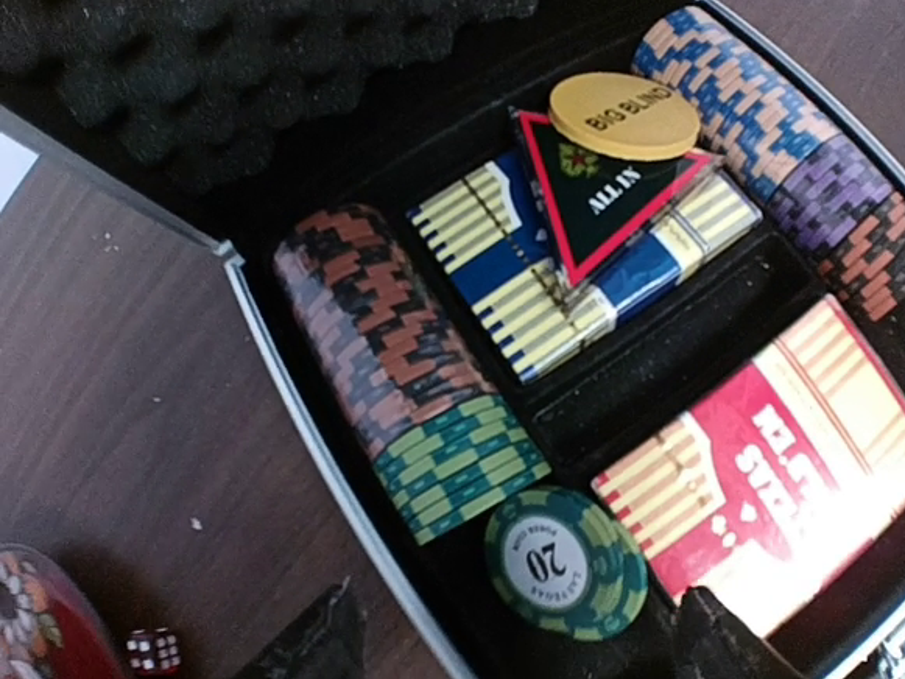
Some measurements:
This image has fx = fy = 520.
<question>To retreat from the red card box located at x=774, y=471, should a gripper at the image's centre head right or left in the picture?</question>
<answer>left</answer>
<question>If the left half of the photo were blacked out, could you still see the yellow disc?</question>
<answer>yes</answer>
<question>Which side should I shove the red card box located at x=774, y=471 from, right or left, so it slides out of the frame across the more distant side edge?</question>
<answer>right</answer>
<question>If the camera rolled a full turn around its lens axis, which side of the image would the yellow disc be on, left or right?</question>
<answer>right</answer>
